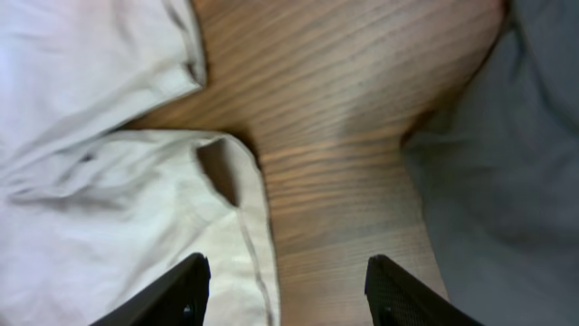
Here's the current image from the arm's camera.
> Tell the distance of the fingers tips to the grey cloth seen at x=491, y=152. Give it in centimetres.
The distance from the fingertips to the grey cloth seen at x=491, y=152 is 14.1 centimeters.
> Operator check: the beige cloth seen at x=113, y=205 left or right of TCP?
The beige cloth seen at x=113, y=205 lies to the gripper's left.
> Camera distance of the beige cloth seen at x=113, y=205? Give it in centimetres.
Relative to the camera, the beige cloth seen at x=113, y=205 sits at a depth of 30.9 centimeters.
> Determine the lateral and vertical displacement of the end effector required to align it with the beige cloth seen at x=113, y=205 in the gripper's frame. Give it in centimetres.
The alignment correction needed for the beige cloth seen at x=113, y=205 in the gripper frame is 18.5 centimeters left and 9.9 centimeters down.
